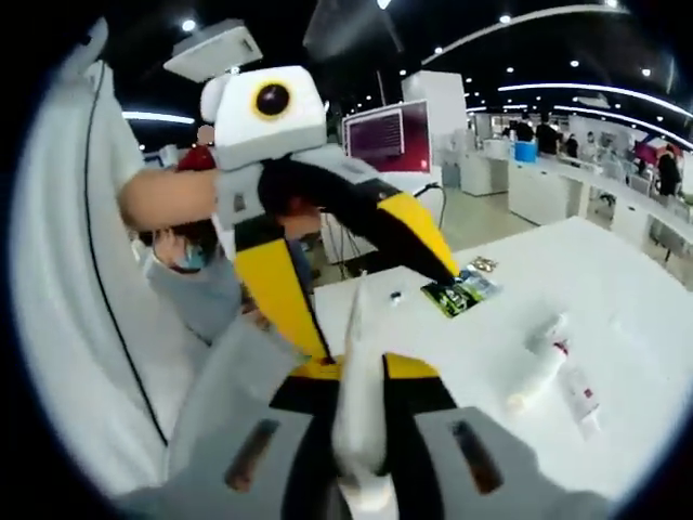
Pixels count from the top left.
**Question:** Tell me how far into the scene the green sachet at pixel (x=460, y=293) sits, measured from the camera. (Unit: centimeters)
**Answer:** Depth: 45.7 centimeters.

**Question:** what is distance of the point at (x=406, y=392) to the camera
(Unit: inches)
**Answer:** It's about 2.9 inches away.

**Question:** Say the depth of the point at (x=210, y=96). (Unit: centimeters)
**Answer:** Depth: 9.7 centimeters.

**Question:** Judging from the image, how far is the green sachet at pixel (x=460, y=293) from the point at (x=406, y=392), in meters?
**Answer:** Close to 0.434 meters.

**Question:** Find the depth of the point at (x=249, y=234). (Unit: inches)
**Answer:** It's roughly 3.3 inches from the lens.

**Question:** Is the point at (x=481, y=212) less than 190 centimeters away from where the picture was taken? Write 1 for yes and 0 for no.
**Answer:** 0

